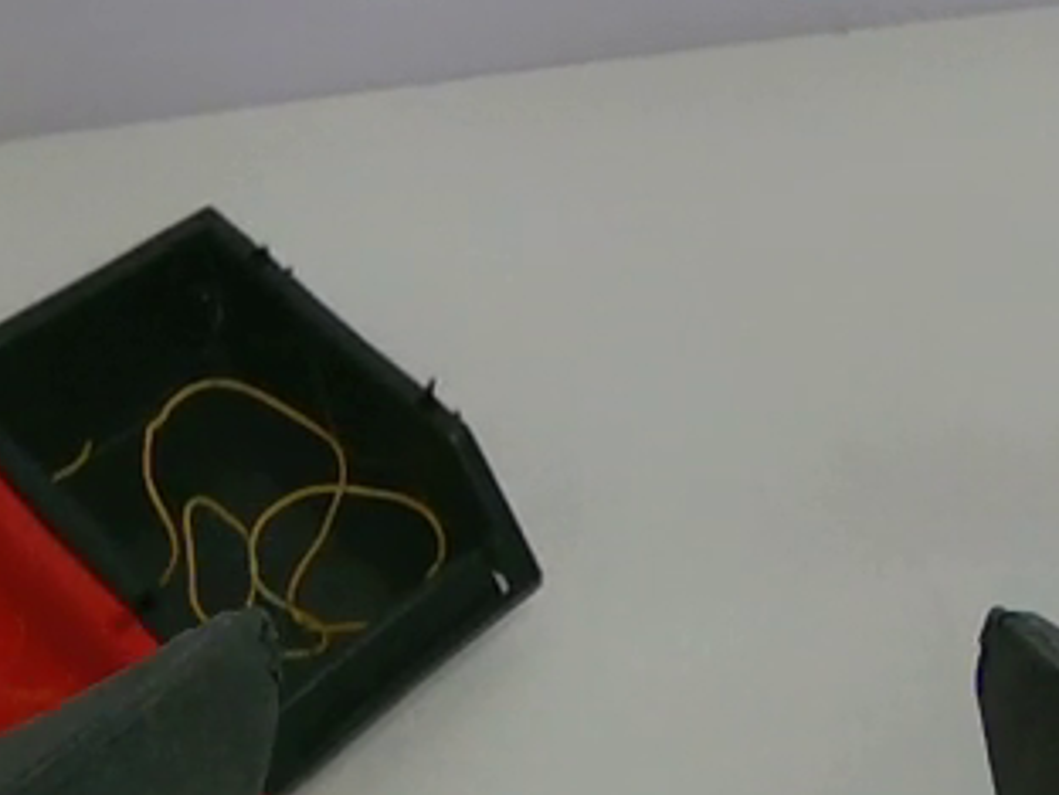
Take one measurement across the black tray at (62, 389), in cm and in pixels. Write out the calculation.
Actual size ≈ 18.4 cm
Edge pixels: (85, 279), (426, 676)
Size in the image = √((426 − 85)² + (676 − 279)²) = 523 px
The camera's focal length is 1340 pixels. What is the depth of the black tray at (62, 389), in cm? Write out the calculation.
Distance = focal length × actual size / size in the image = 1340 × 18.4 / 523 = 47.1 cm
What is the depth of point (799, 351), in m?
0.585
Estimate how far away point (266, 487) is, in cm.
50.8
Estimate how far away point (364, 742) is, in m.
0.463
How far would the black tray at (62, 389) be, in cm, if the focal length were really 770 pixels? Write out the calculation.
Distance = focal length × actual size / size in the image = 770 × 18.4 / 523 = 27.1 cm
